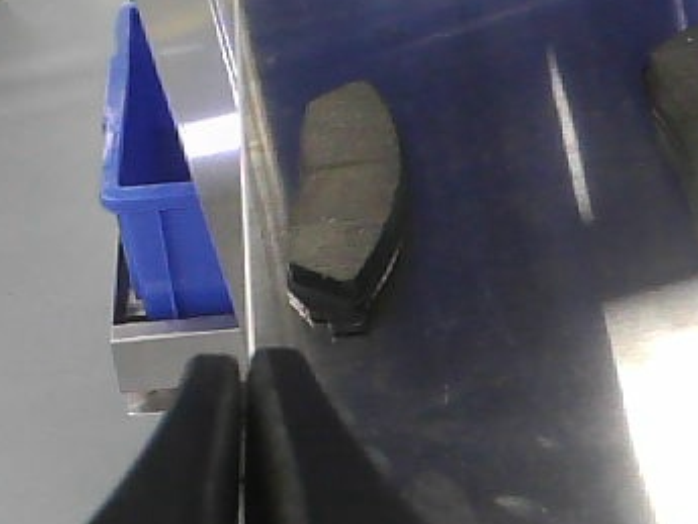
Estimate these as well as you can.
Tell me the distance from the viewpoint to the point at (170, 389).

967 mm

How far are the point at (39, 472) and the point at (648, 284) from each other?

1114 mm

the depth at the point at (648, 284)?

284 mm

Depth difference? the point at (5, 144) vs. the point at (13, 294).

325 mm

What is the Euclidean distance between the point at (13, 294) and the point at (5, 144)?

446 mm

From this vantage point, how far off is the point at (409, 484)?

266 mm

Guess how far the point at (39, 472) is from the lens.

1260 mm

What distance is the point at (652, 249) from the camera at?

293 mm

